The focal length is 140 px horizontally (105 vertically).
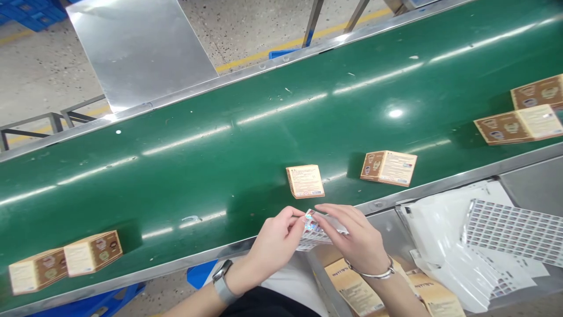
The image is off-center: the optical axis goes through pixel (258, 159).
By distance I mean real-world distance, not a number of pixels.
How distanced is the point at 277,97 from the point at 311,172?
32.1cm

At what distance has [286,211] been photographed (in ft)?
0.794

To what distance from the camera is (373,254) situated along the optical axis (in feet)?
0.620

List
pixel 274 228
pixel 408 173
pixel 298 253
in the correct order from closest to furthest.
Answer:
pixel 274 228, pixel 408 173, pixel 298 253

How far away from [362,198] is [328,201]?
0.312 ft

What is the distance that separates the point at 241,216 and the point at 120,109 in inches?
24.37

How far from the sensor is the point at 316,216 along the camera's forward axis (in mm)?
246

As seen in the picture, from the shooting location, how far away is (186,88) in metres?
0.451

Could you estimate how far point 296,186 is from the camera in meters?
0.345

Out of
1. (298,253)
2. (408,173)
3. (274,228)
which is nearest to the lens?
(274,228)

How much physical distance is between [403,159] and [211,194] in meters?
0.529

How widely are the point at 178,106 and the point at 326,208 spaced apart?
0.557m

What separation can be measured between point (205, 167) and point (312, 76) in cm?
49.9

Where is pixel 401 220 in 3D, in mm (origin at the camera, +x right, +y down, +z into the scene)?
(414, 234, 399)

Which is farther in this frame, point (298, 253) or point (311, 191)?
point (298, 253)

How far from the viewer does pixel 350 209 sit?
23.7 cm

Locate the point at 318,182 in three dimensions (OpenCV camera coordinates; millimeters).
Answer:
(146, 75, 343)

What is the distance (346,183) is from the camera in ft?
1.353

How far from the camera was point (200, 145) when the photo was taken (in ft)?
1.446

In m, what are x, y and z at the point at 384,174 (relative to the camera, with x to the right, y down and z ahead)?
(0.305, 0.048, 0.336)

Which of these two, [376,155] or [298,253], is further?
[298,253]

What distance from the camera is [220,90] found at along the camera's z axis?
44.3cm
